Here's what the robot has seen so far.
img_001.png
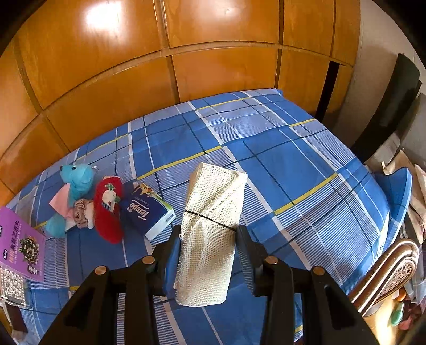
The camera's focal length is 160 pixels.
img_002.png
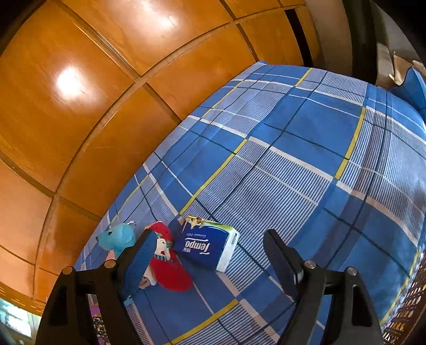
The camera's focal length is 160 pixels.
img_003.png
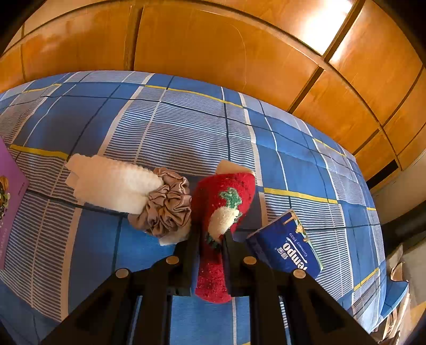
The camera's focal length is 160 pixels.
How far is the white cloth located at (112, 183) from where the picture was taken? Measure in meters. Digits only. 0.083
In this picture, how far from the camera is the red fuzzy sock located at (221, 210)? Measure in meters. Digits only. 0.105
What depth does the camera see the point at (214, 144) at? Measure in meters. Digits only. 0.182
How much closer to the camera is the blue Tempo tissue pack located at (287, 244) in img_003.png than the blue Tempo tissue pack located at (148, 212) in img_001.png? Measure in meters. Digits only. 0.080
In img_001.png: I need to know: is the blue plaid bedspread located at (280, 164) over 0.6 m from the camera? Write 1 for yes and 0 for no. 0
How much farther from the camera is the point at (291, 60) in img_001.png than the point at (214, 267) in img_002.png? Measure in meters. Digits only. 0.260
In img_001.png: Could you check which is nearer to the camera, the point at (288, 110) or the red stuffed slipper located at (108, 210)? red stuffed slipper located at (108, 210)
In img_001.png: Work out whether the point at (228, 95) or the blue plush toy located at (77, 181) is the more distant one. point at (228, 95)
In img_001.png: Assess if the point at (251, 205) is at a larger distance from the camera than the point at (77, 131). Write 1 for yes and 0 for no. 0
